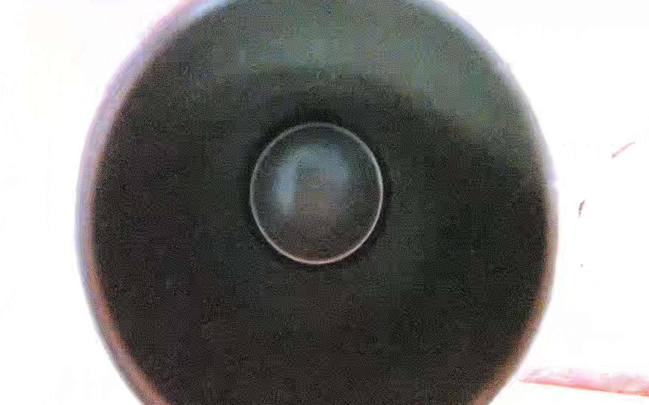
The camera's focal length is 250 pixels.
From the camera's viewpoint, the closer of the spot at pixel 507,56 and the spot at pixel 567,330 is the spot at pixel 507,56.
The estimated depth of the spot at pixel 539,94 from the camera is 5.8 inches.
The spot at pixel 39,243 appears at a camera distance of 5.6 inches.
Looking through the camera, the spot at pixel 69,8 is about 5.1 inches away.
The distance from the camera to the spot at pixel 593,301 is 6.5 inches.
